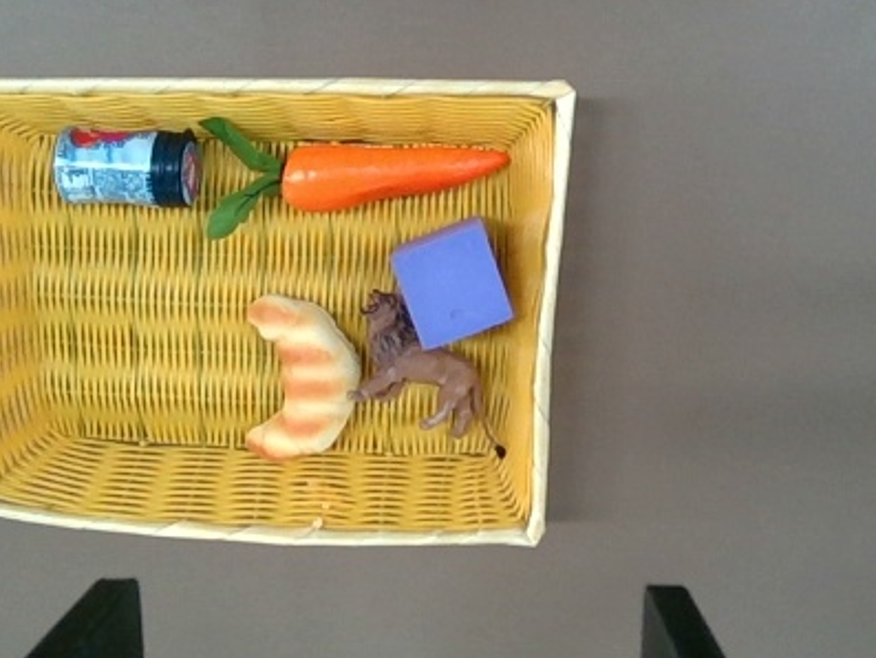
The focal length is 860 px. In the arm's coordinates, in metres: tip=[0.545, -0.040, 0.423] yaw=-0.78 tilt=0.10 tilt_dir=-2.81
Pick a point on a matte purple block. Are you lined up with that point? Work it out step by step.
Matte purple block: at (449, 279)
Going straight down, the gripper lands at: (459, 271)
Gap right in the picture ≈ -0.006 m
Gap up in the picture ≈ -0.005 m
Picture right, in the arm's axes = (cos(yaw), sin(yaw)) = (cos(-0.78), sin(-0.78)) = (0.711, -0.703)
Picture up, in the arm's axes = (-sin(yaw), cos(yaw)) = (0.703, 0.711)
Move = gap right × picture right + gap up × picture up = -0.006 × (0.711, -0.703) + (-0.005) × (0.703, 0.711) = (-0.008, 0.001) m
Goal = tip + move = (0.545, -0.040) + (-0.008, 0.001) = (0.537, -0.039) m
Distance to move = √((-0.008)² + 0.001²) = 0.008 m
Lined up (within 0.02 m)? 0.008 < 0.02, so yes
